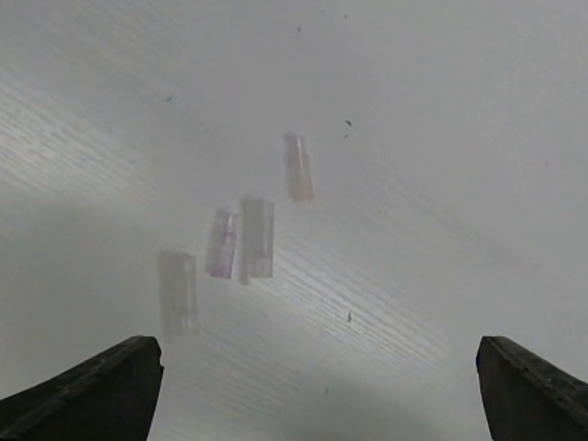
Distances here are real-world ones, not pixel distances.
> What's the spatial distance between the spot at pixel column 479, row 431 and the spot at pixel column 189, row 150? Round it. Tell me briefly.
Looks like 25 centimeters.
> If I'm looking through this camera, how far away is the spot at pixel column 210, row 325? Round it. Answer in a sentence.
The depth is 30 centimeters.
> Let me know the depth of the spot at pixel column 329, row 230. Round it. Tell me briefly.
32 centimeters, roughly.
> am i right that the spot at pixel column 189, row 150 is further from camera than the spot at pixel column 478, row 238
no
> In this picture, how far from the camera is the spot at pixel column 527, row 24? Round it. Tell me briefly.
Roughly 37 centimeters.
